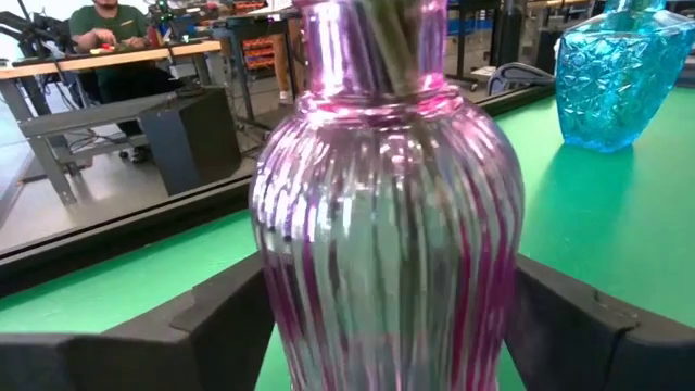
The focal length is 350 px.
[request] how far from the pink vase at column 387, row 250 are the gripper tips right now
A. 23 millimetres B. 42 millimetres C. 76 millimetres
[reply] B
